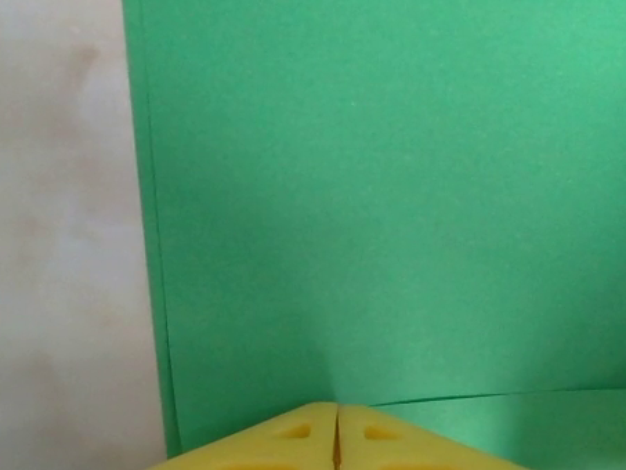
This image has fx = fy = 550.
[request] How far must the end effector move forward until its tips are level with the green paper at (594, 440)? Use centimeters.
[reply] 1.0 cm
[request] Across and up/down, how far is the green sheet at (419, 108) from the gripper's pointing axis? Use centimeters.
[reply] right: 1.2 cm, up: 5.3 cm
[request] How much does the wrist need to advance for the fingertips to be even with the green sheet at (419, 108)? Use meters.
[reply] 0.011 m
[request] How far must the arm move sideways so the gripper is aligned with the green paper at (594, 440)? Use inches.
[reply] right: 2.0 in
